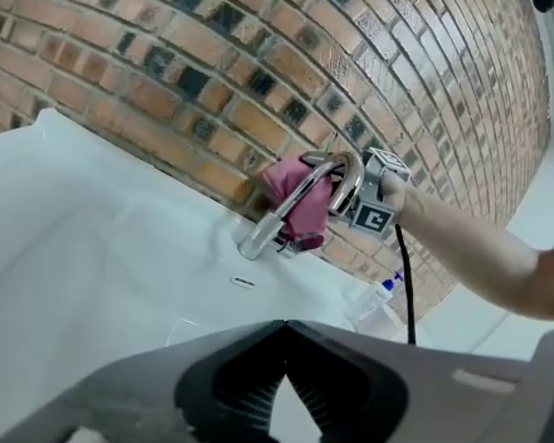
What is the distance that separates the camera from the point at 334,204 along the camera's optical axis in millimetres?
204

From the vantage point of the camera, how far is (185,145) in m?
0.32

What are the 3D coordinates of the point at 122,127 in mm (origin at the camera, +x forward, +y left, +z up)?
(272, 283, 173)

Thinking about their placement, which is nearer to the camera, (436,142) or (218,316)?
(218,316)

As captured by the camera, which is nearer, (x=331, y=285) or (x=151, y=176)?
(x=151, y=176)

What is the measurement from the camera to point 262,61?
267 millimetres

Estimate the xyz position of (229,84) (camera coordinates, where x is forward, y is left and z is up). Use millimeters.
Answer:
(279, 81, 234)

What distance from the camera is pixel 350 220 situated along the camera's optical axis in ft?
0.99

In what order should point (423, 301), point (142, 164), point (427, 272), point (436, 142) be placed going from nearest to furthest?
point (142, 164), point (436, 142), point (427, 272), point (423, 301)

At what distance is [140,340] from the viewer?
21.5 cm

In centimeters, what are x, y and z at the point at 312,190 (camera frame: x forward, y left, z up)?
(32.2, -6.2, 5.3)

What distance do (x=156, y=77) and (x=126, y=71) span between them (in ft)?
0.20

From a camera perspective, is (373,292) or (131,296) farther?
(373,292)

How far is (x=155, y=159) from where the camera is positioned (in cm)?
31.5

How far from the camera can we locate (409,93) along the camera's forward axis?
33.0cm

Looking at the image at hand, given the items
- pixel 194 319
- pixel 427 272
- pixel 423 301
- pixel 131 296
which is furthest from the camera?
pixel 423 301

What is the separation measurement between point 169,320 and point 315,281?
362 millimetres

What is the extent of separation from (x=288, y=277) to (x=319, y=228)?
16.8 cm

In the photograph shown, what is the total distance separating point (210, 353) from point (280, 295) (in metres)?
0.34

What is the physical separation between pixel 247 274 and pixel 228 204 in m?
0.15

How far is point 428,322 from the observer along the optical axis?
3.186 feet

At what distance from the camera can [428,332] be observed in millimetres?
942

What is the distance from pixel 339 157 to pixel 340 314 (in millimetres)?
405
